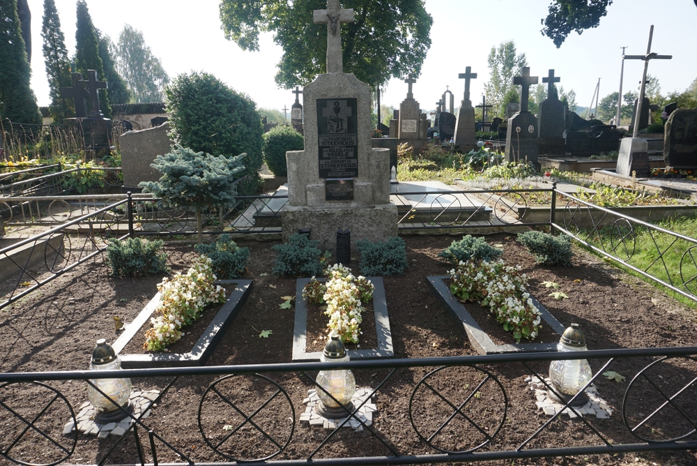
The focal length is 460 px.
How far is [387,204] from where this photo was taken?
25.0 ft

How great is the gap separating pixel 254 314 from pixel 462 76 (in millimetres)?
19573

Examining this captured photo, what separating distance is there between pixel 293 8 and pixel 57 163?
14.3 meters

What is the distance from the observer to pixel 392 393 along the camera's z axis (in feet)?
12.0

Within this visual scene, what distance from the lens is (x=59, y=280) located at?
6371mm

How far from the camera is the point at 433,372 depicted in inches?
96.5

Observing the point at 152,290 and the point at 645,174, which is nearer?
the point at 152,290

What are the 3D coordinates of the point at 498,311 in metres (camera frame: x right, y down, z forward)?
(1.49, 0.78, 4.59)

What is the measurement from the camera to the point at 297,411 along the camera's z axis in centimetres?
343

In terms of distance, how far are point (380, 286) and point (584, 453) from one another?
327cm

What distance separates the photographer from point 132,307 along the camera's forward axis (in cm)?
546

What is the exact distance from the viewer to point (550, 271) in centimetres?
647

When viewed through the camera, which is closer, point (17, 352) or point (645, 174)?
point (17, 352)

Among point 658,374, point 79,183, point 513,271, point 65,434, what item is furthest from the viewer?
point 79,183

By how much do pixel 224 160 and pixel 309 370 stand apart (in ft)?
17.7

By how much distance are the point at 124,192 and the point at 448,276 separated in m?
9.16

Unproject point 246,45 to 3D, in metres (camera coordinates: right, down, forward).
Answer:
(-6.38, -11.69, 28.70)

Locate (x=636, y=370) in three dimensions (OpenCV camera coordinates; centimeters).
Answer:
(249, 119, 398)

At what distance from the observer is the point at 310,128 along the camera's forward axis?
289 inches

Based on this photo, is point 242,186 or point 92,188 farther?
point 92,188

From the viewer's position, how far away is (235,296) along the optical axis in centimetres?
537

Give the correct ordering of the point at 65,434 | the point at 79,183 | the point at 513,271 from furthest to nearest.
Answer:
the point at 79,183, the point at 513,271, the point at 65,434

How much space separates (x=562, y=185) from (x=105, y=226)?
1035 cm
